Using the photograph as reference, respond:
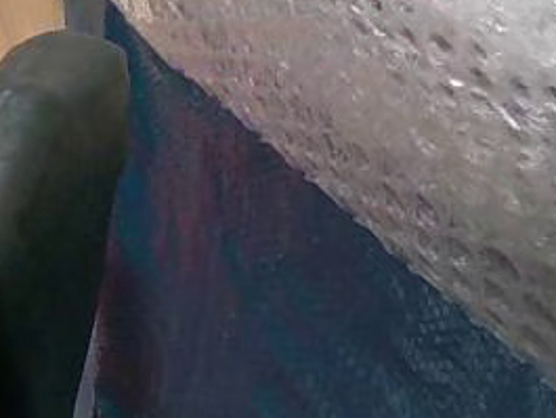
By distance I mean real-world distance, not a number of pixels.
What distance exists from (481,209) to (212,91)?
0.322ft

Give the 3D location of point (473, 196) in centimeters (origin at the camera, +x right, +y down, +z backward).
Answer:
(3.3, -0.3, -14.7)

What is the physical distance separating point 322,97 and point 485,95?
0.175 feet

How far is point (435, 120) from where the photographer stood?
0.470 feet

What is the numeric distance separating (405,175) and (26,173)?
4.18 inches

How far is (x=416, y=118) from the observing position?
5.81 inches

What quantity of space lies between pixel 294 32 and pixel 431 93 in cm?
4.1

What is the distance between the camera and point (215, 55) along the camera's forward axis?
21.1 cm

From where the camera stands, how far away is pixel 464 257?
16.1 centimetres

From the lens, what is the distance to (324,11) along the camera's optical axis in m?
0.155

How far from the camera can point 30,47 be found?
0.285 ft

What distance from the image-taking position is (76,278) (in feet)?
0.249

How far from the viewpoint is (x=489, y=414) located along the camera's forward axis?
17.9 centimetres

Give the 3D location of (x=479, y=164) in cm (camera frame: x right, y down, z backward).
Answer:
(3.3, -0.8, -14.1)

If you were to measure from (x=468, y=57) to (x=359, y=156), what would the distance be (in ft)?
0.176

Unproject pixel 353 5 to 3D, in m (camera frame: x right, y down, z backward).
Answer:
(0.013, -0.035, -0.144)

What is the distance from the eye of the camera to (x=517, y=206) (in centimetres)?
13.8
